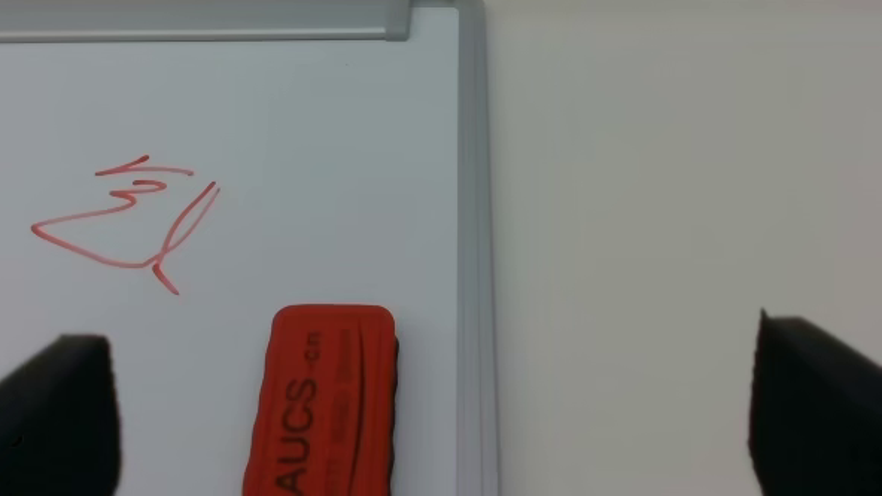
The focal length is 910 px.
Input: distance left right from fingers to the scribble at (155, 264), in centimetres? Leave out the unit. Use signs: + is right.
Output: -12.4
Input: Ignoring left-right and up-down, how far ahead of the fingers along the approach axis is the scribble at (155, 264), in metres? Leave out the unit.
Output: 0.314
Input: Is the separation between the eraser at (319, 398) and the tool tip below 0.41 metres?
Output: Yep
